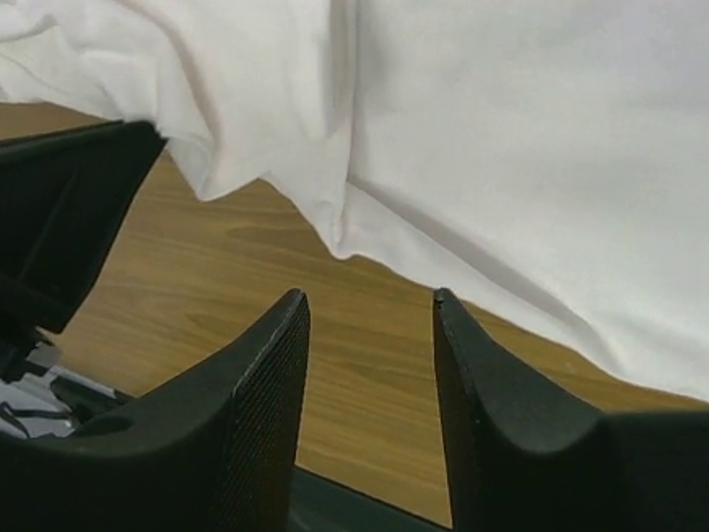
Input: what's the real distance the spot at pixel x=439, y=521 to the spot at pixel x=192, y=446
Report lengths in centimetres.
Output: As the crow flies, the spot at pixel x=439, y=521 to the spot at pixel x=192, y=446 is 32.6 centimetres.
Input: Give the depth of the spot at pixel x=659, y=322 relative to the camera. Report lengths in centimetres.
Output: Relative to the camera, the spot at pixel x=659, y=322 sits at a depth of 20.8 centimetres.
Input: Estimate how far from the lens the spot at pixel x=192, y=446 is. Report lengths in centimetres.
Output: Looking through the camera, the spot at pixel x=192, y=446 is about 6.9 centimetres away.
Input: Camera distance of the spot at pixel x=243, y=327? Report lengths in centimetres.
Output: Along the camera's viewing axis, the spot at pixel x=243, y=327 is 36.1 centimetres out.
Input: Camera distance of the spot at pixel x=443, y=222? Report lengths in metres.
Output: The spot at pixel x=443, y=222 sits 0.234 metres from the camera.
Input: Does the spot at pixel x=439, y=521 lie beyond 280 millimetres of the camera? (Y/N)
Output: Y
